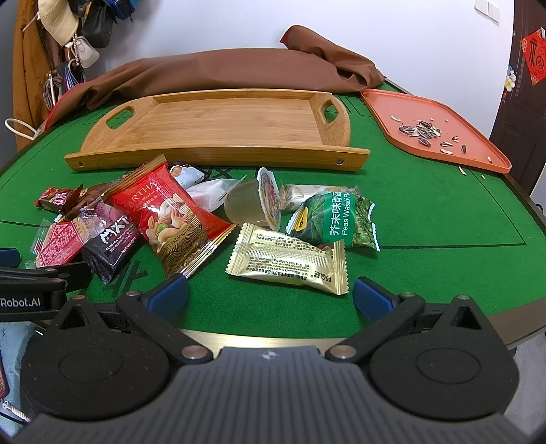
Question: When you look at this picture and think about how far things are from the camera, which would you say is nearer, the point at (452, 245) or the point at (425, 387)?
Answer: The point at (425, 387).

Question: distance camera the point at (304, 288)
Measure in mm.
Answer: Approximately 159 mm.

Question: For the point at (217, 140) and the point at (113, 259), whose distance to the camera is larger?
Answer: The point at (217, 140).

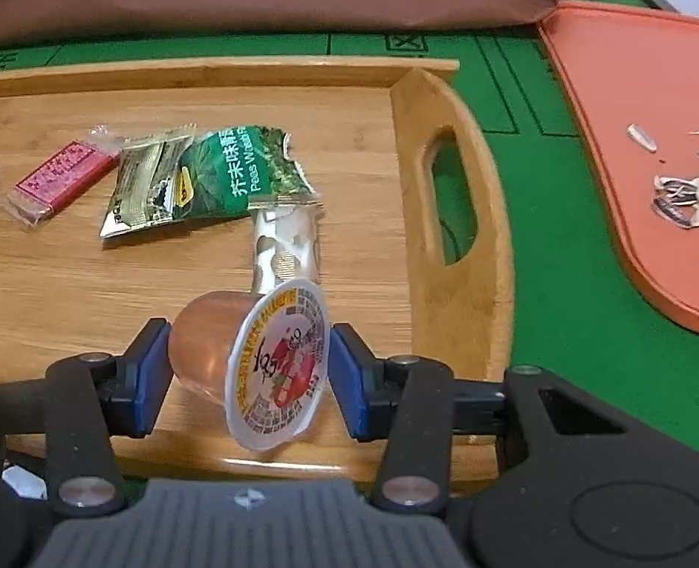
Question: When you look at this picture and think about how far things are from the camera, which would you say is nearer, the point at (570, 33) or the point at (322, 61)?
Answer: The point at (322, 61).

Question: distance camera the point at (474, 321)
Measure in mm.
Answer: Approximately 191 mm.

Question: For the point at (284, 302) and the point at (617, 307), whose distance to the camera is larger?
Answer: The point at (617, 307).

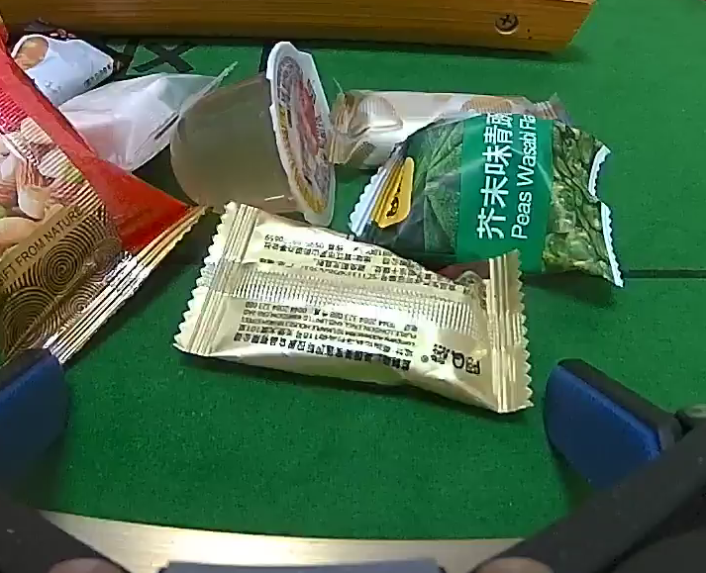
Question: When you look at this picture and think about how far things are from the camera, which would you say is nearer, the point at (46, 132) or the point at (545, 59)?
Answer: The point at (46, 132).

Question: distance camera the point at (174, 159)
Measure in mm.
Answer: Approximately 178 mm.

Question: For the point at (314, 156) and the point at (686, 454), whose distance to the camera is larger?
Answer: The point at (314, 156).

